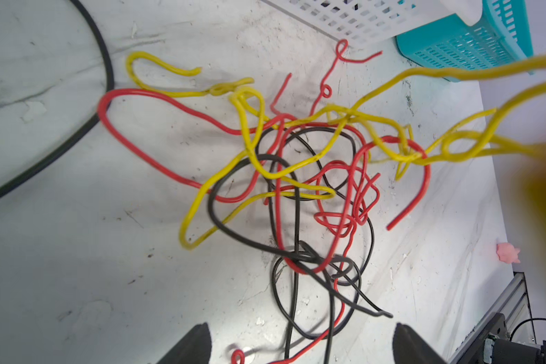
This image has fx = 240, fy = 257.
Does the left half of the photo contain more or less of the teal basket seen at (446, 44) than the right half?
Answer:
less
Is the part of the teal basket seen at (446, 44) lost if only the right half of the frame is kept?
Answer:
no
